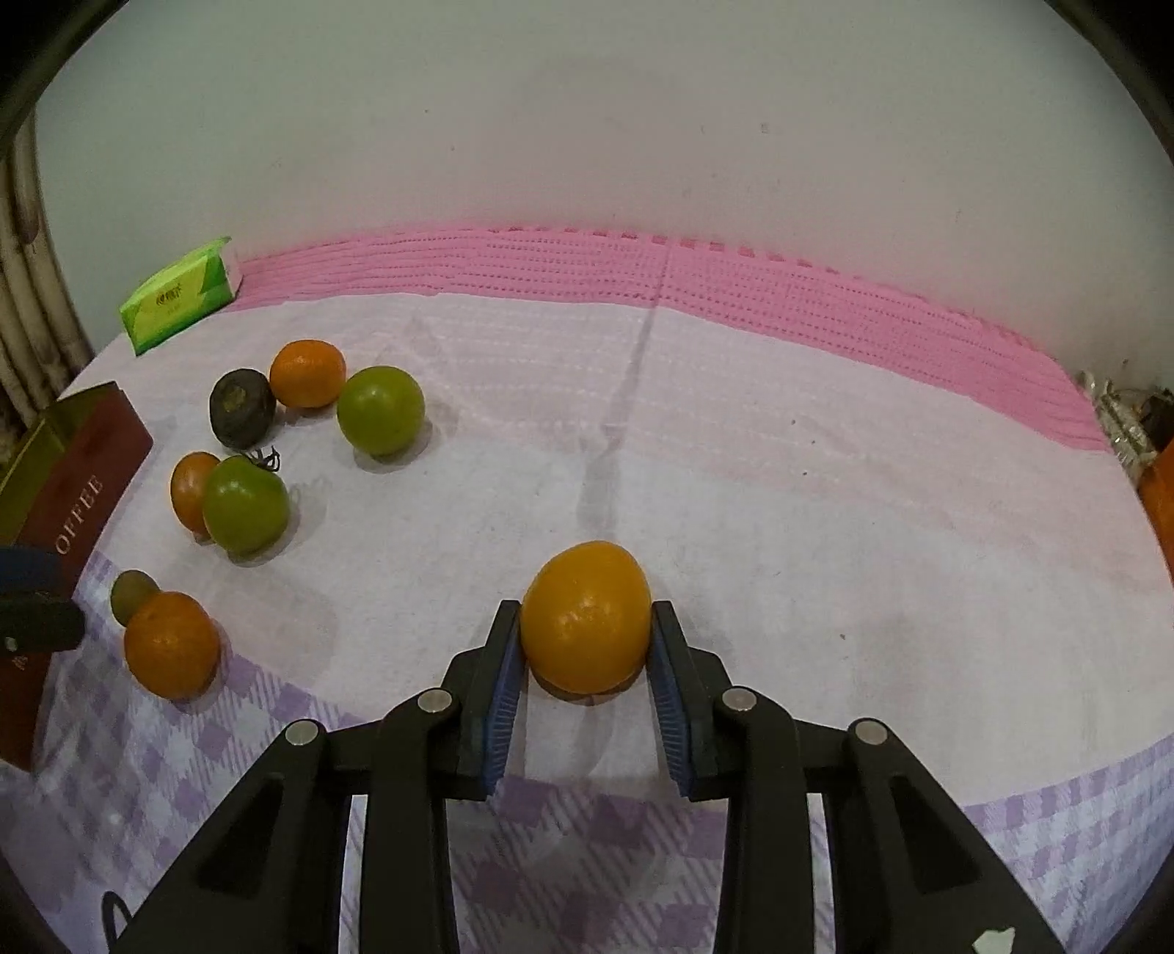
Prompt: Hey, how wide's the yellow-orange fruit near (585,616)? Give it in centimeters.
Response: Roughly 3.1 centimeters

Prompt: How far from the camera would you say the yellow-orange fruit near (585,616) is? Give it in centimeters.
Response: Roughly 9.9 centimeters

